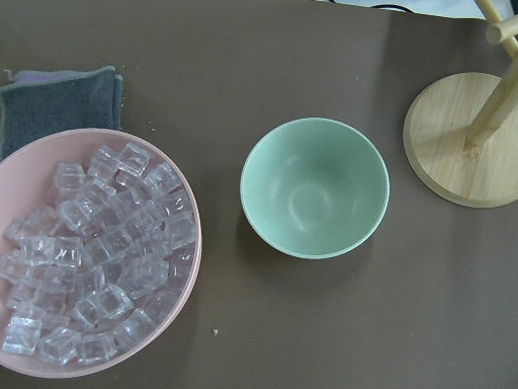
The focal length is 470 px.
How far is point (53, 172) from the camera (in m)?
0.424
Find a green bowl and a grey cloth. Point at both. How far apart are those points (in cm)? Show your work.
Green bowl: at (314, 177), depth ≈ 46.7 cm
Grey cloth: at (44, 103), depth ≈ 50.0 cm
Offset across the image ≈ 30.0 cm
Depth offset = 50.0 - 46.7 = 3.3 cm
Distance = √(offset across the image² + depth offset²) = √(30.0² + 3.3²) = 30.2 cm
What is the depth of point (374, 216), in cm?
41.8
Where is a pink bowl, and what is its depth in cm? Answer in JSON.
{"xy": [21, 180], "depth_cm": 40.7}
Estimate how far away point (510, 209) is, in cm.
47.3
